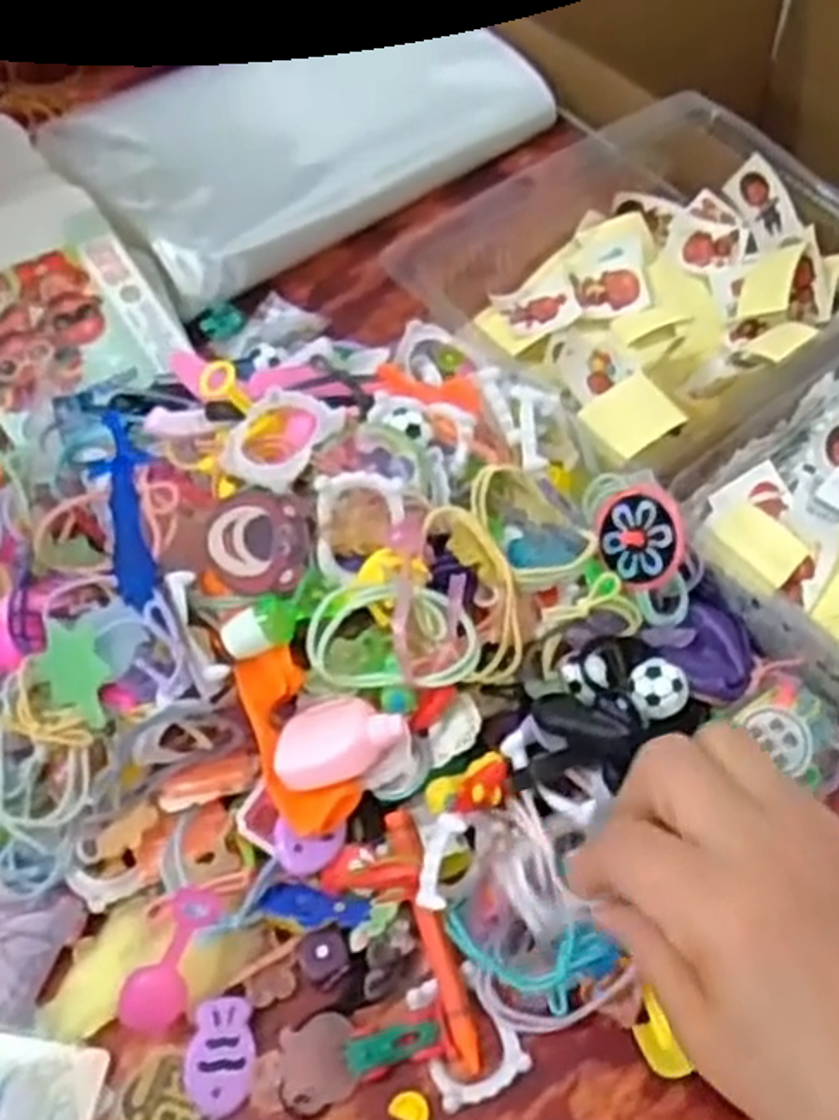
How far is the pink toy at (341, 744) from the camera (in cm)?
39.3
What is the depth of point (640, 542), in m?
0.44
